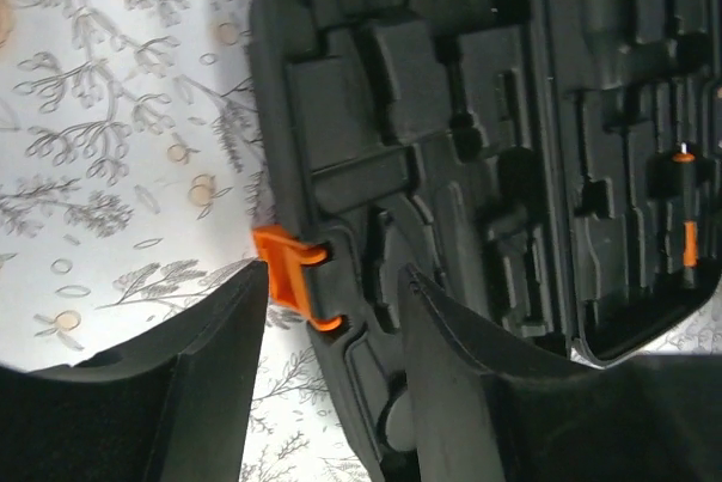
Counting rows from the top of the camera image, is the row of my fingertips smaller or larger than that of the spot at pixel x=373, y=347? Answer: smaller
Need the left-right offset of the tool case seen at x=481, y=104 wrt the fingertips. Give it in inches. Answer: 2.7 inches right
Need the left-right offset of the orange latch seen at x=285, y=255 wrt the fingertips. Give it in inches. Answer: 0.8 inches left
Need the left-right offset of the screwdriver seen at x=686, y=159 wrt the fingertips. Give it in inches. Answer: 8.9 inches right
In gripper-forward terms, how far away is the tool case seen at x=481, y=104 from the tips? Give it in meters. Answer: 0.099 meters
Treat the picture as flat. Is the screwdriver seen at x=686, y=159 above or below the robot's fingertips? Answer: above
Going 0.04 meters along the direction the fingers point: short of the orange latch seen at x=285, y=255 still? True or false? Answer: false
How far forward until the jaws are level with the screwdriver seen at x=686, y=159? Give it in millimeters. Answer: 135 millimeters
